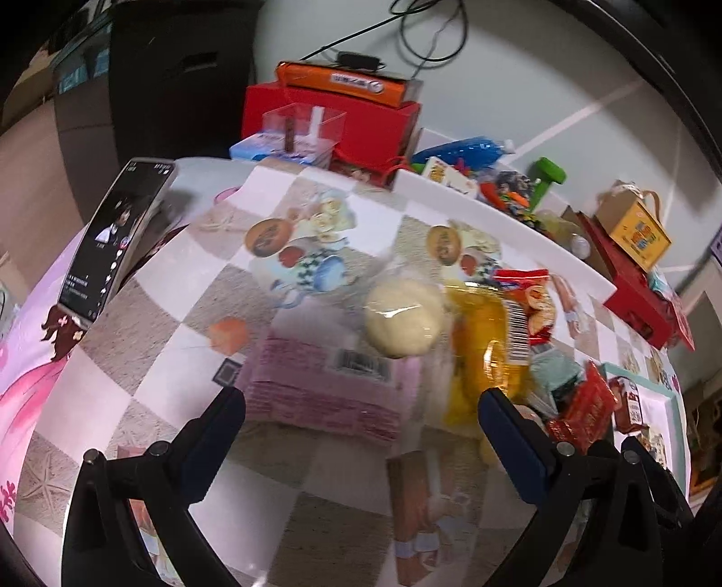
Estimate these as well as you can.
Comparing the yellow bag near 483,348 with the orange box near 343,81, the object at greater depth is the orange box.
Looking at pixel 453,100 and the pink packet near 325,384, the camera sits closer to the pink packet near 325,384.
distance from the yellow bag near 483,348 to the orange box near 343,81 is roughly 44.7 cm
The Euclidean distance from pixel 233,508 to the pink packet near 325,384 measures 9.5 cm.
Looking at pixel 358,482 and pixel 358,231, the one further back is pixel 358,231.
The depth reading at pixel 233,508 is 11.7 cm.
